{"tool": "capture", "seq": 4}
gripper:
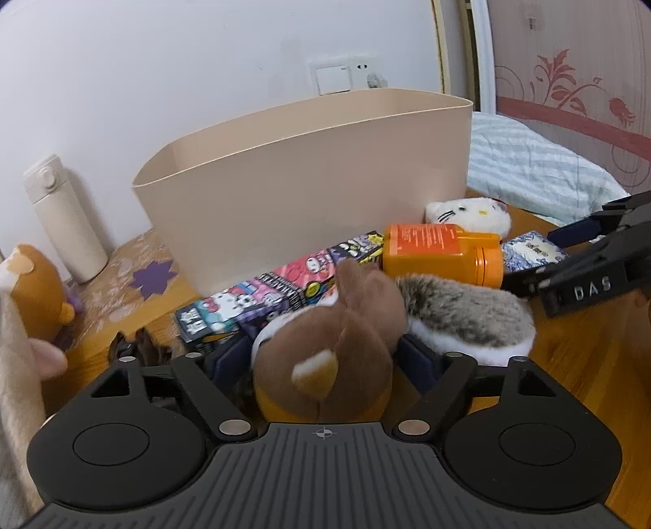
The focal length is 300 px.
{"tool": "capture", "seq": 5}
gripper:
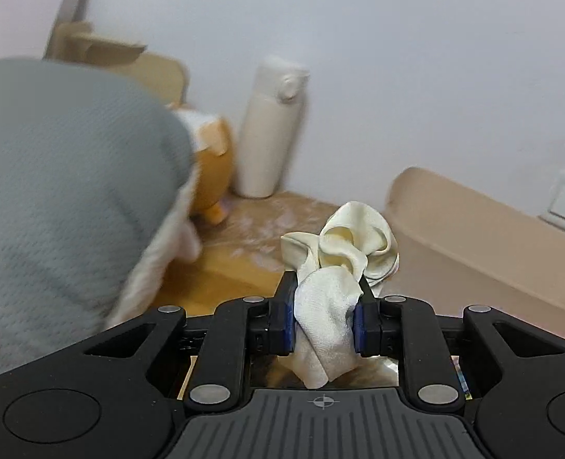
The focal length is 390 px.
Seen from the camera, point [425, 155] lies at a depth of 505 millimetres.
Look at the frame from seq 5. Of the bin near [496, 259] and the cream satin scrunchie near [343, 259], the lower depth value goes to the cream satin scrunchie.
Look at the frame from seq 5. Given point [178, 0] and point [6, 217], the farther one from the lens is point [178, 0].
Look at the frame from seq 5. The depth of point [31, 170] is 185 millimetres.
